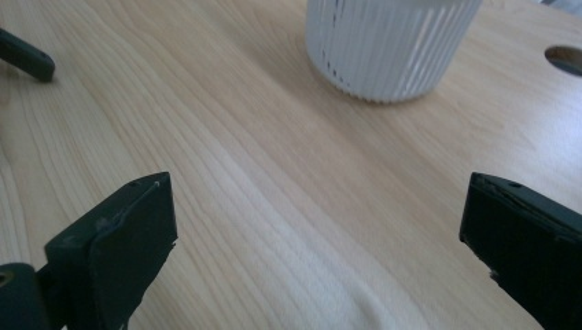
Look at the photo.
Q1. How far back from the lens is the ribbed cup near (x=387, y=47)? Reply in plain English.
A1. Estimated at 19 centimetres.

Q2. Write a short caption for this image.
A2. Gripper above a wood-grain tabletop

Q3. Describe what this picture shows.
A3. Two dark gripper fingers are held apart over a light wood-grain surface, with a pale ribbed container near the top and part of a dark object at the upper left.

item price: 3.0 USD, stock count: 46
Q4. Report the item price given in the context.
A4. The item price is 3.0 USD.

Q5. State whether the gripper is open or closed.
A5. Open

